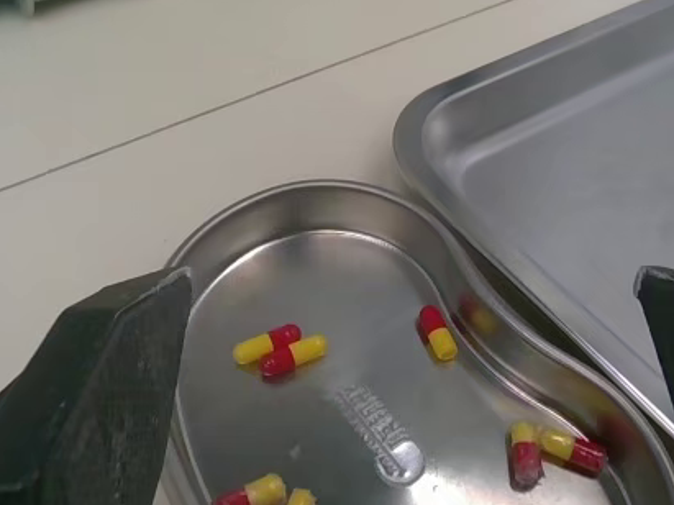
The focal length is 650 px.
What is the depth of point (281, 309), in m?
0.220
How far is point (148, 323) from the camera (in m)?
0.083
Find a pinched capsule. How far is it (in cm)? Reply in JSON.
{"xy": [256, 348], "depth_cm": 20.7}
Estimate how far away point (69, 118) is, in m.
0.297
